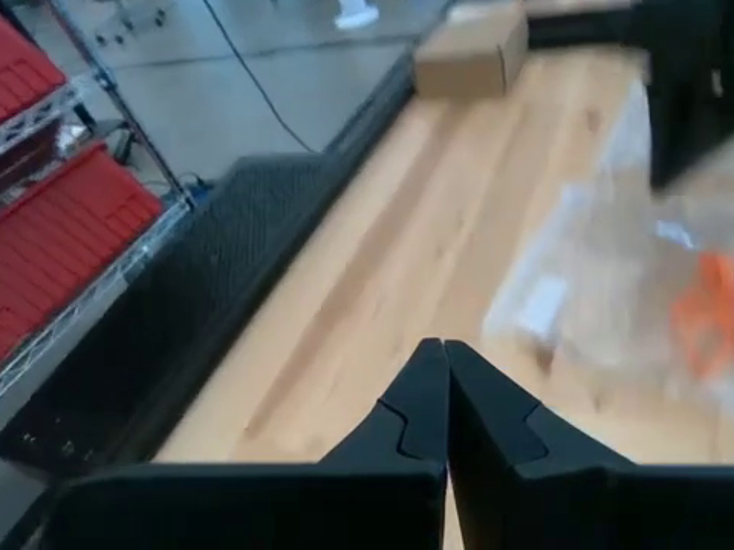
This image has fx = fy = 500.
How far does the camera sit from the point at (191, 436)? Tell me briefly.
It's roughly 33.5 cm from the lens.
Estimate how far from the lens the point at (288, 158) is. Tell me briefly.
About 89.6 cm from the camera.
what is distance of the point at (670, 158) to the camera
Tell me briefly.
Its depth is about 30.7 cm.
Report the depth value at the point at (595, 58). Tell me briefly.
Roughly 53.2 cm from the viewpoint.
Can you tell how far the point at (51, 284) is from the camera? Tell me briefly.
Somewhere near 109.0 cm.
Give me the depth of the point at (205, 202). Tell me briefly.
I'd say 86.9 cm.
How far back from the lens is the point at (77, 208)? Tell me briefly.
Its depth is about 114.3 cm.
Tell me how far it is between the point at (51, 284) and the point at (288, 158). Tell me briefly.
Looks like 60.7 cm.
